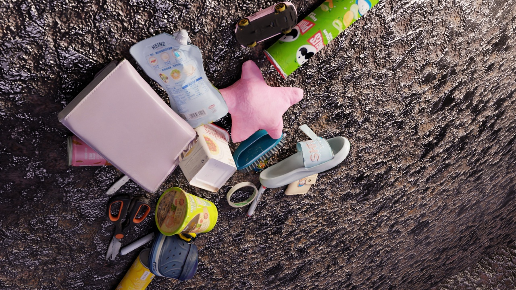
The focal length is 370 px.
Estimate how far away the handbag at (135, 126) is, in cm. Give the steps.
Opposite edges: (87, 85), (173, 170)
True size ≈ 21.3 cm
Size in the image = √((173 - 87)² + (170 - 85)²) = 121 px
Depth = focal length × true size / size in the image = 370 × 21.3 / 121 = 65.1 cm
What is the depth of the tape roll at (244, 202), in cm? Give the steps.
Opposite edges: (226, 194), (256, 194)
True size ≈ 8.1 cm
Size in the image = 256 - 226 = 30 px
Depth = focal length × true size / size in the image = 370 × 8.1 / 30 = 99.9 cm
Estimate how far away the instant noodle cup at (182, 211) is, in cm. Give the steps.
Opposite edges: (155, 211), (217, 211)
True size ≈ 15.2 cm
Size in the image = 217 - 155 = 62 px
Depth = focal length × true size / size in the image = 370 × 15.2 / 62 = 90.7 cm
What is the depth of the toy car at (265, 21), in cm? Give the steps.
Opposite edges: (235, 37), (297, 11)
True size ≈ 12.3 cm
Size in the image = √((297 - 235)² + (37 - 11)²) = 67 px
Depth = focal length × true size / size in the image = 370 × 12.3 / 67 = 67.9 cm
